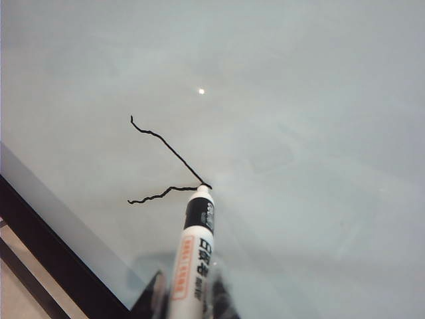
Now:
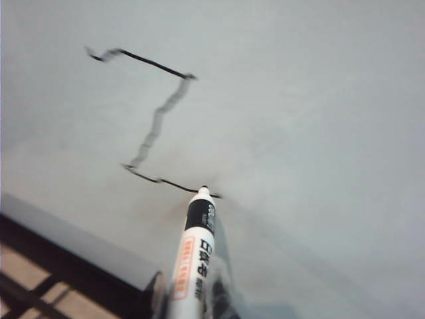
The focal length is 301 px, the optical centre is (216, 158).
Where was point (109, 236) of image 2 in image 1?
[85, 228]
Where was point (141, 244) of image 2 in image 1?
[112, 249]
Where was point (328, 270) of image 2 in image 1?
out of view
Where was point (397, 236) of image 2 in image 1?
out of view
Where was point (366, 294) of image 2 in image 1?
out of view
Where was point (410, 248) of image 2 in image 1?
out of view
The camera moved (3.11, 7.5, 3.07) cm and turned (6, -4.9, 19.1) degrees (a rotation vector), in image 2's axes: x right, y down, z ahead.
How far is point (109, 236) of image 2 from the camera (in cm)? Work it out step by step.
Match in image 1: (85, 228)
Lens distortion: small
With the camera's turn undone = (85, 228) rotated by (-6, 4.9, -19.1) degrees = (145, 295)
Disparity in y = 295 - 236 = 59 px
Pixels from centre = 295 - 158 = 137 px
Depth = (focal length · move down - pixels from centre · move ahead) / disparity = (301 · 7.5 - 137 · 3.07) / 59 = (2257.5 - 420.59) / 59 = 1836.91 / 59 = 31.1 cm
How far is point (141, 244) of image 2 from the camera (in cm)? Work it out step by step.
Match in image 1: (112, 249)
Lens distortion: small
With the camera's turn undone = (112, 249) rotated by (-6, 4.9, -19.1) degrees = (177, 308)
Disparity in y = 308 - 244 = 64 px
Pixels from centre = 308 - 158 = 150 px
Depth = (focal length · move down - pixels from centre · move ahead) / disparity = (301 · 7.5 - 150 · 3.07) / 64 = (2257.5 - 460.5) / 64 = 1797 / 64 = 28.1 cm
